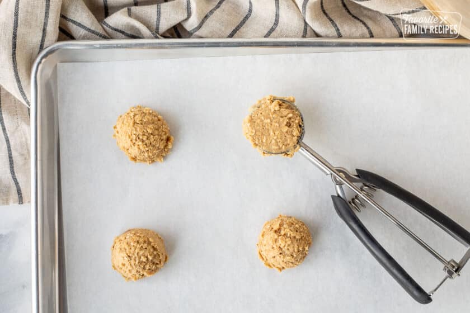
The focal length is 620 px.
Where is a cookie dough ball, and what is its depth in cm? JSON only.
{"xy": [274, 126], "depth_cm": 44.6}
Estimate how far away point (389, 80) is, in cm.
48.6
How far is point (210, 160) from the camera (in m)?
0.475
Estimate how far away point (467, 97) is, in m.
0.491
